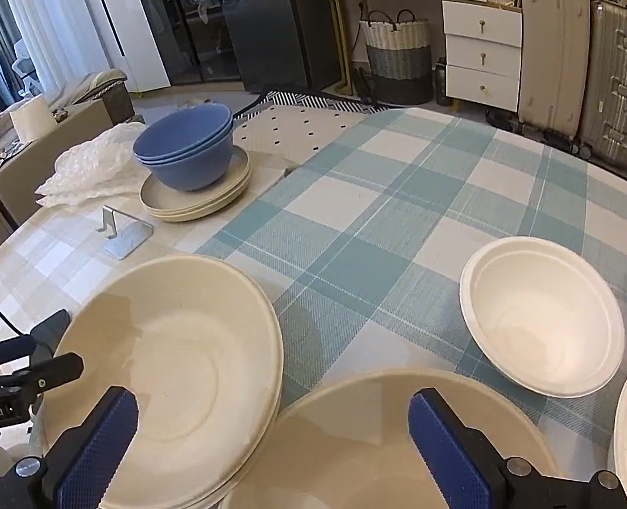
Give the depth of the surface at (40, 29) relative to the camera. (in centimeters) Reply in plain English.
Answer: Relative to the camera, the surface at (40, 29) sits at a depth of 208.7 centimeters.
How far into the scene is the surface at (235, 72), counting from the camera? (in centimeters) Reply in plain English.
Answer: In this image, the depth of the surface at (235, 72) is roughly 234.7 centimeters.
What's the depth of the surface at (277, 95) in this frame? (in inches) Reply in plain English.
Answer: Measured from the camera, the surface at (277, 95) is 83.0 inches away.
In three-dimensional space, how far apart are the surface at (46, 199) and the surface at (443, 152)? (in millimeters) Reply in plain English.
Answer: The real-world distance between the surface at (46, 199) and the surface at (443, 152) is approximately 885 millimeters.
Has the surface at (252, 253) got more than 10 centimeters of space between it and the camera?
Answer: Yes.
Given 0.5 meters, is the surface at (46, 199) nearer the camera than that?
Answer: No.
